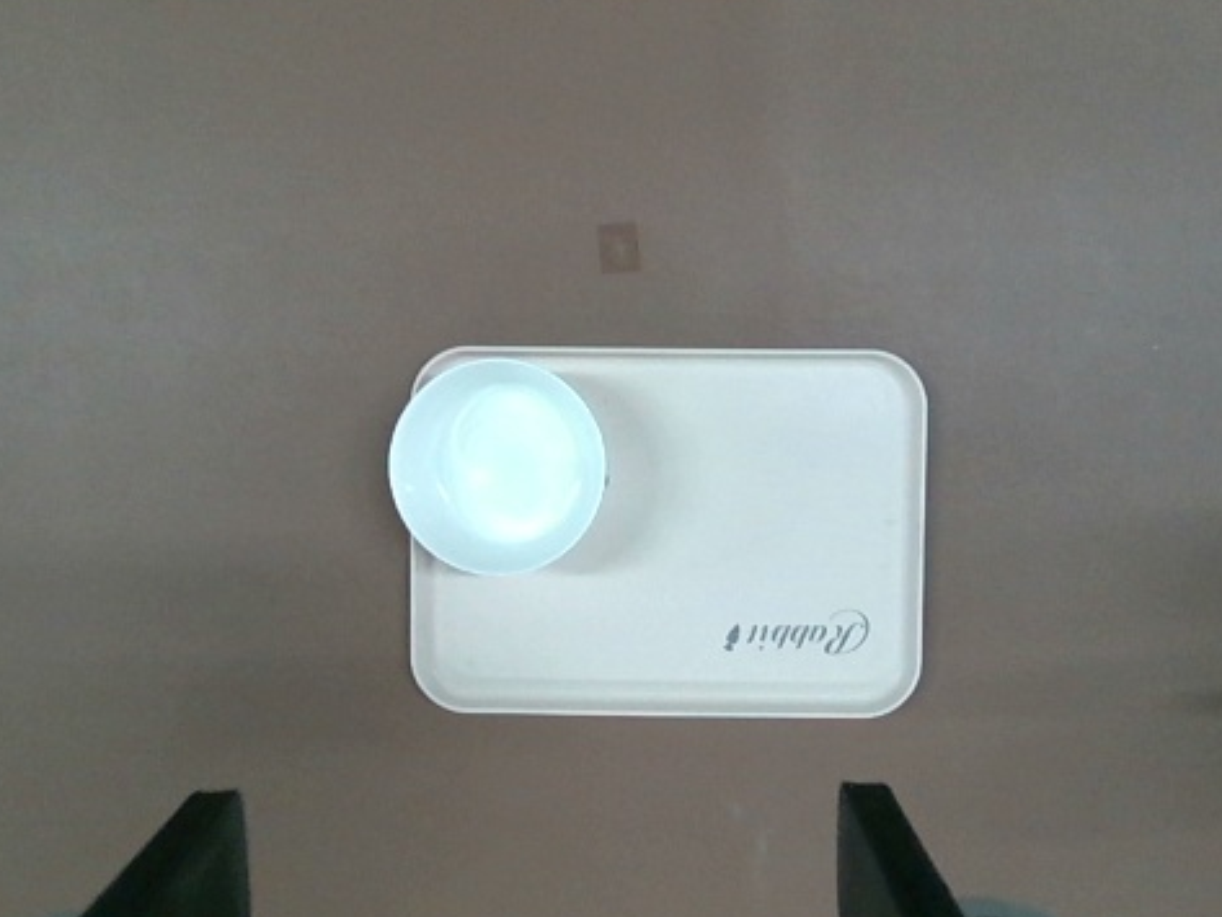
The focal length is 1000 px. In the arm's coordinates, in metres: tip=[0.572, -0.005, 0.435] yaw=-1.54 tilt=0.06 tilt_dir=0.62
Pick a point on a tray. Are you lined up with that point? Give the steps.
Tray: pixel (742, 582)
Spot straight below the gripper: (617, 501)
Gap right in the image: about 0.074 m
Gap up in the image: about -0.050 m
Image right, in the arm's axes = (cos(yaw), sin(yaw)) = (cos(-1.54), sin(-1.54)) = (0.031, -1.000)
Image up, in the arm's axes = (-sin(yaw), cos(yaw)) = (1.000, 0.031)
Move = gap right * image right + gap up * image up = 0.074 * (0.031, -1.000) + (-0.050) * (1.000, 0.031) = (-0.048, -0.076) m
Target = tip + move = (0.572, -0.005) + (-0.048, -0.076) = (0.524, -0.081) m
Distance to move = sqrt((-0.048)^2 + (-0.076)^2) = 0.090 m
Lined up (within 0.02 m)? 0.090 >= 0.02, so no
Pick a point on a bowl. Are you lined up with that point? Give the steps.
Bowl: pixel (494, 448)
Spot straight below the gripper: (617, 501)
Gap right in the image: about -0.071 m
Gap up in the image: about 0.034 m
Image right, in the arm's axes = (cos(yaw), sin(yaw)) = (cos(-1.54), sin(-1.54)) = (0.031, -1.000)
Image up, in the arm's axes = (-sin(yaw), cos(yaw)) = (1.000, 0.031)
Move = gap right * image right + gap up * image up = -0.071 * (0.031, -1.000) + 0.034 * (1.000, 0.031) = (0.032, 0.072) m
Target = tip + move = (0.572, -0.005) + (0.032, 0.072) = (0.604, 0.067) m
Distance to move = sqrt(0.032^2 + 0.072^2) = 0.079 m
Lined up (within 0.02 m)? 0.079 >= 0.02, so no
